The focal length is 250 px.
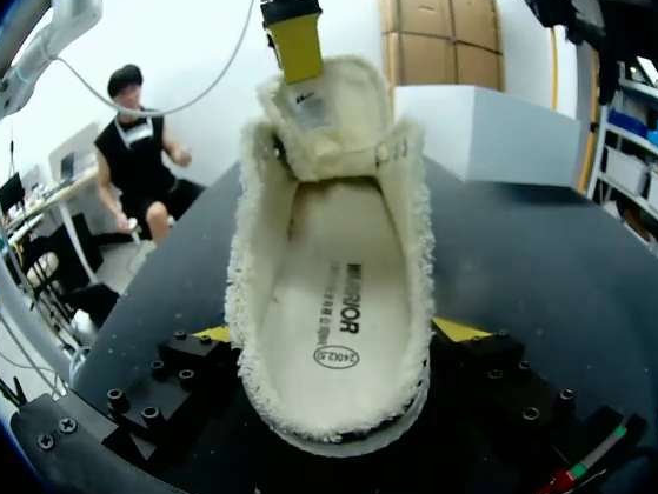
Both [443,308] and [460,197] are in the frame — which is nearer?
[443,308]

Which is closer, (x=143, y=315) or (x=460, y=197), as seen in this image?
(x=143, y=315)

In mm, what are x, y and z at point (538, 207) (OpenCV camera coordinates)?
(275, -48, 239)

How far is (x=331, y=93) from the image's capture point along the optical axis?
0.138m

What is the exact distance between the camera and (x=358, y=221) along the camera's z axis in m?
0.146

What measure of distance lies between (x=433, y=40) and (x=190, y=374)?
162.1 cm

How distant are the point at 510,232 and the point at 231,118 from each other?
5.192ft

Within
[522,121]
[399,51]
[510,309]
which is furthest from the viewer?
[399,51]

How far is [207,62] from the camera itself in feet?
3.580

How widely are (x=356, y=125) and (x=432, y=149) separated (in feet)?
1.049

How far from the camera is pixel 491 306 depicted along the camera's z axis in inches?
5.14

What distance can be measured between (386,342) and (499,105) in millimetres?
349

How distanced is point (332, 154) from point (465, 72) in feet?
4.992

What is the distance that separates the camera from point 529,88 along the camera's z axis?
921 mm

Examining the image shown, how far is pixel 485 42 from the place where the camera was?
2.985ft

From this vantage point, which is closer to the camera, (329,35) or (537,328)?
(537,328)

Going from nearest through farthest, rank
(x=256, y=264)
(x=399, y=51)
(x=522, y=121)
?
(x=256, y=264) → (x=522, y=121) → (x=399, y=51)

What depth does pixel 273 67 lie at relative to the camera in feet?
3.808

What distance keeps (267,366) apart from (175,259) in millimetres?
170

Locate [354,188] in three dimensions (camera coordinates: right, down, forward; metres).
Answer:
(0.017, -0.039, 0.163)

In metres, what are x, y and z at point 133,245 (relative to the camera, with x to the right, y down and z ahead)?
(-1.663, 0.011, 1.638)

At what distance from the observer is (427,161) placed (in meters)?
0.403

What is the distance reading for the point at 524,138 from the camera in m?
0.267
